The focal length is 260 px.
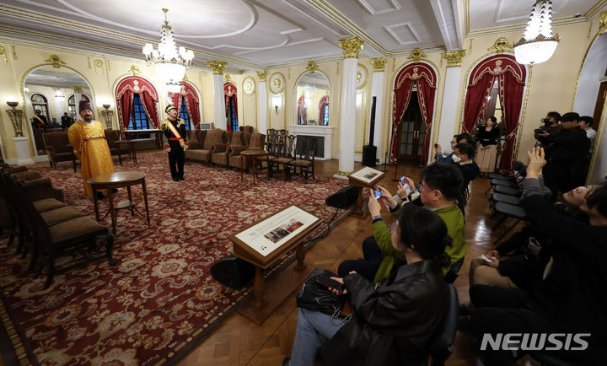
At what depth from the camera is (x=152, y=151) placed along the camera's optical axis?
11.5 m

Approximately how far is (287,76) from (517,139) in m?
7.78

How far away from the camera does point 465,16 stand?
5.61 m

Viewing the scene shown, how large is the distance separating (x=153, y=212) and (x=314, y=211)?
263 cm

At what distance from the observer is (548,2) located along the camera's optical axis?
3793 mm

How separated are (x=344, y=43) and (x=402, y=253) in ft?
19.1

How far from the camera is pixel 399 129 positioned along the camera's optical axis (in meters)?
9.52

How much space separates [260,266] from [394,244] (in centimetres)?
99

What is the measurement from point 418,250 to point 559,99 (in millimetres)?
7767

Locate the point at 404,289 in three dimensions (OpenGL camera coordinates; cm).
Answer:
(41, -43, -107)

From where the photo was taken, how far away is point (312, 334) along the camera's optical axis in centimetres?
148

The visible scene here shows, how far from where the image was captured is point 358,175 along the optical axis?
416 cm

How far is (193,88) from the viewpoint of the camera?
41.9 feet

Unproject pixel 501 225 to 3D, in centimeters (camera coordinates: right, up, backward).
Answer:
(305, -66, -406)

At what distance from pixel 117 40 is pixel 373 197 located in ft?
28.0

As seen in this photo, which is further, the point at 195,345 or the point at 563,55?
the point at 563,55

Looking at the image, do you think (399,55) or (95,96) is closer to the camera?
(399,55)

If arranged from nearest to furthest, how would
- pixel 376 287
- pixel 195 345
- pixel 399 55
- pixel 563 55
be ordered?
pixel 376 287
pixel 195 345
pixel 563 55
pixel 399 55

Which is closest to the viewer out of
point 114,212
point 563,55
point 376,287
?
point 376,287

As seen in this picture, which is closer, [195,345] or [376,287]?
[376,287]

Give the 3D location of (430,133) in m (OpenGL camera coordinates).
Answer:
(3.92, 1.52, -8.13)

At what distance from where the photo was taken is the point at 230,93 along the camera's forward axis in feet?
41.1

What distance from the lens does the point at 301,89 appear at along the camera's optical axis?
11.4 meters
